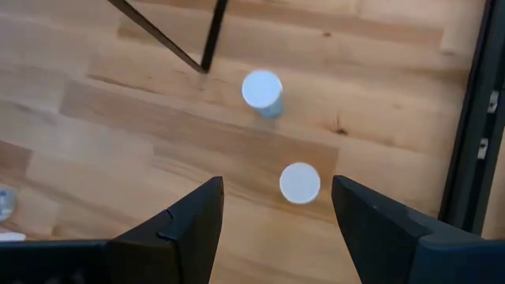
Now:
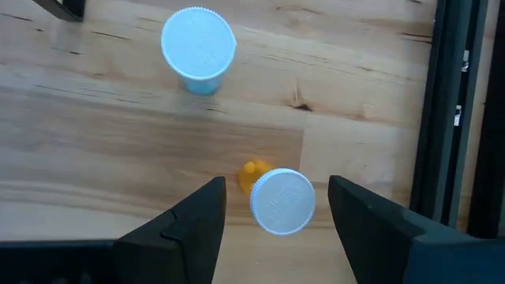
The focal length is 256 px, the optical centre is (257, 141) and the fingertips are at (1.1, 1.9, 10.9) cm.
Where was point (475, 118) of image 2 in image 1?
out of view
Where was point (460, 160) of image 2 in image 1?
[484, 189]
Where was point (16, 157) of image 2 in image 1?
[167, 145]
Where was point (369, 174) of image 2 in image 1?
[396, 190]
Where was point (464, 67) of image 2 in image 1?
[491, 109]
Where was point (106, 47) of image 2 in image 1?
[218, 87]
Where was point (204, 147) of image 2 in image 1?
[267, 152]
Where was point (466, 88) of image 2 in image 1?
[493, 127]
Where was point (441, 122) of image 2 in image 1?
[465, 154]
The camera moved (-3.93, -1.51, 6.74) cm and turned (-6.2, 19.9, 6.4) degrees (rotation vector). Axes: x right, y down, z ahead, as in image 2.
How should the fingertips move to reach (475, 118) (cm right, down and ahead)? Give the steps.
Same point in image 1: out of view, so can't triangulate
Depth by eye ~ 19.1 cm
Right of the camera ~ 16.5 cm
Down from the camera ~ -1.7 cm
Offset = (right, down, depth) - fingertips = (16.5, -1.7, 19.1) - (1.1, 1.9, 10.9) = (15.4, -3.6, 8.2) cm
Between the fingers? no
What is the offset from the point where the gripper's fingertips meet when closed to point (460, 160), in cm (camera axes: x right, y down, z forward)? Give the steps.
Same point in image 1: (484, 189)
Lens distortion: small
Corrected for the turn = (484, 189) rotated by (6.2, -19.9, -6.4) degrees = (359, 138)
Parallax in x = 359 - 460 = -101 px
Pixels from centre = 359 - 257 = 102 px
Depth = (focal length * move right - pixels from centre * move ahead) / parallax = (256 * (-3.93) - 102 * 6.74) / (-101) = (-1006.08 - 687.48) / (-101) = -1693.56 / (-101) = 16.8 cm
Right of the camera ~ 13.5 cm
Down from the camera ~ 1.2 cm
Offset = (right, down, depth) - fingertips = (13.5, 1.2, 16.8) - (1.1, 1.9, 10.9) = (12.4, -0.7, 5.9) cm
Between the fingers? no
